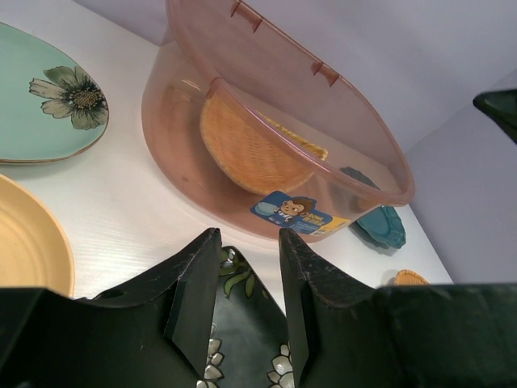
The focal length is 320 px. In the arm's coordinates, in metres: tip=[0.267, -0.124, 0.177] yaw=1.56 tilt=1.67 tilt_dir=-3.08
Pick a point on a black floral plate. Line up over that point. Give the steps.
Black floral plate: at (248, 356)
Spot straight below the gripper: (125, 351)
Gap right in the picture ≈ 0.111 m
Gap up in the picture ≈ 0.017 m
Picture right, in the arm's axes = (cos(yaw), sin(yaw)) = (cos(1.56), sin(1.56)) = (0.011, 1.000)
Picture up, in the arm's axes = (-sin(yaw), cos(yaw)) = (-1.000, 0.011)
Move = gap right × picture right + gap up × picture up = 0.111 × (0.011, 1.000) + 0.017 × (-1.000, 0.011) = (-0.016, 0.111) m
Target = tip + move = (0.267, -0.124) + (-0.016, 0.111) = (0.251, -0.013) m
Distance to move = √((-0.016)² + 0.111²) = 0.112 m
Lined up before the move (within 0.02 m)? 0.112 ≥ 0.02, so no
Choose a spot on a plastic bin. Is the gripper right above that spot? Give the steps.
Plastic bin: at (255, 128)
Spot straight below the gripper: (125, 351)
Gap right in the picture ≈ 0.022 m
Gap up in the picture ≈ 0.151 m
Picture right, in the arm's axes = (cos(yaw), sin(yaw)) = (cos(1.56), sin(1.56)) = (0.011, 1.000)
Picture up, in the arm's axes = (-sin(yaw), cos(yaw)) = (-1.000, 0.011)
Move = gap right × picture right + gap up × picture up = 0.022 × (0.011, 1.000) + 0.151 × (-1.000, 0.011) = (-0.151, 0.024) m
Target = tip + move = (0.267, -0.124) + (-0.151, 0.024) = (0.116, -0.100) m
Distance to move = √((-0.151)² + 0.024²) = 0.153 m
Lined up (within 0.02 m)? 0.153 ≥ 0.02, so no
